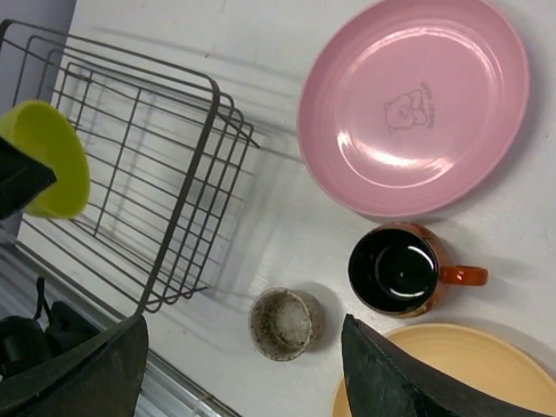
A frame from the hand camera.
[request] Would the centre of the photo get closer to the lime-green bowl near 35,128 if the lime-green bowl near 35,128 were nudged slightly leftward?
[reply] no
[request] Bucketing x into two bins where bin 0 is the left half, which does the pink plate near 415,93 fall in, column 1 or column 0?
[reply] column 1
